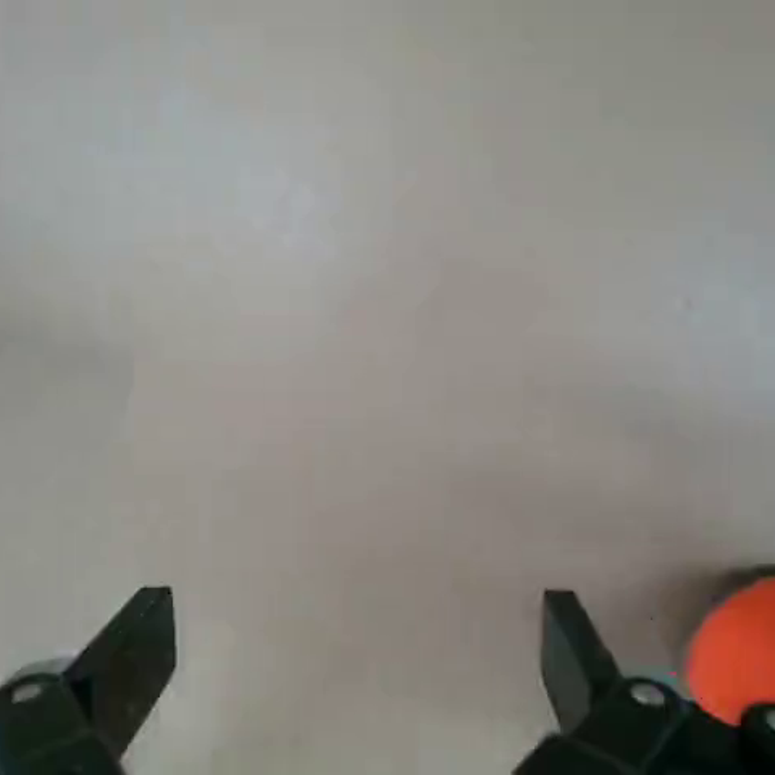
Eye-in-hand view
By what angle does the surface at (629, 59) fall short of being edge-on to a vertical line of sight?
90°
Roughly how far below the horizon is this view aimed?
80°
